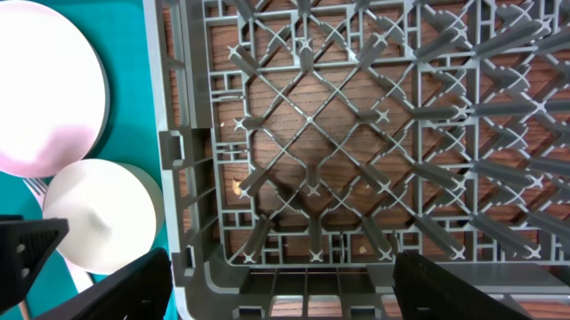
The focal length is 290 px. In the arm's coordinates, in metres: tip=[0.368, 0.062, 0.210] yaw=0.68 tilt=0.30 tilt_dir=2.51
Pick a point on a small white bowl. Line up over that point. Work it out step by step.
Small white bowl: at (103, 195)
Spot straight below the gripper: (299, 164)
Offset right in the image ~ -0.203 m
Offset up in the image ~ -0.031 m
Image right, in the arm's axes = (cos(yaw), sin(yaw)) = (cos(0.68), sin(0.68)) = (0.778, 0.629)
Image up, in the arm's axes = (-sin(yaw), cos(yaw)) = (-0.629, 0.778)
Move = offset right * image right + offset up * image up = -0.203 * (0.778, 0.629) + (-0.031) * (-0.629, 0.778) = (-0.138, -0.152) m
Goal = tip + move = (0.368, 0.062) + (-0.138, -0.152) = (0.230, -0.090) m
Length of the move = sqrt((-0.138)**2 + (-0.152)**2) = 0.205 m
Already lined up (within 0.02 m)? 0.205 >= 0.02, so no
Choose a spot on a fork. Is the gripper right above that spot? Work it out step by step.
Fork: at (36, 185)
Spot straight below the gripper: (299, 164)
Offset right in the image ~ -0.305 m
Offset up in the image ~ -0.029 m
Image right, in the arm's axes = (cos(yaw), sin(yaw)) = (cos(0.68), sin(0.68)) = (0.778, 0.629)
Image up, in the arm's axes = (-sin(yaw), cos(yaw)) = (-0.629, 0.778)
Move = offset right * image right + offset up * image up = -0.305 * (0.778, 0.629) + (-0.029) * (-0.629, 0.778) = (-0.219, -0.214) m
Goal = tip + move = (0.368, 0.062) + (-0.219, -0.214) = (0.149, -0.152) m
Length of the move = sqrt((-0.219)**2 + (-0.214)**2) = 0.306 m
Lined up (within 0.02 m)? 0.306 >= 0.02, so no
